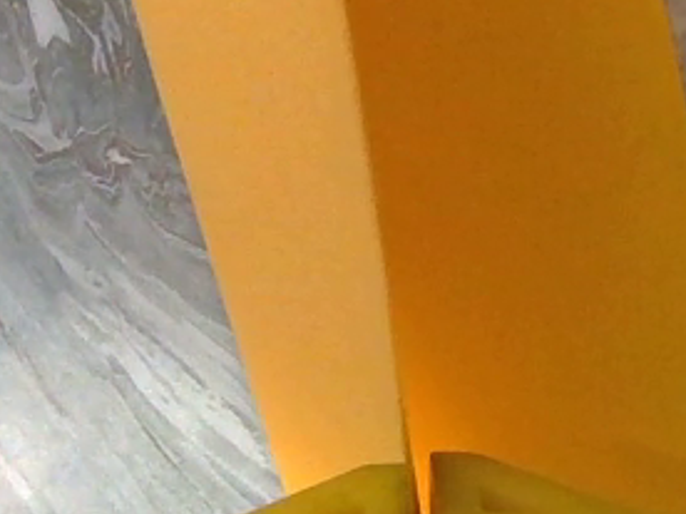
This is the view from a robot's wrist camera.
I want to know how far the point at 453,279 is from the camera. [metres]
It's about 0.102 m away.
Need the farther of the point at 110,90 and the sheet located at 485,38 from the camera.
I think the point at 110,90.
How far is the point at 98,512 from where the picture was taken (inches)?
Somewhere near 13.9 in.
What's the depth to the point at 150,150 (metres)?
Around 0.192 m.
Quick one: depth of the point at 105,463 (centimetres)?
Approximately 31.6 cm.
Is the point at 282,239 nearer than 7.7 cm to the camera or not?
No
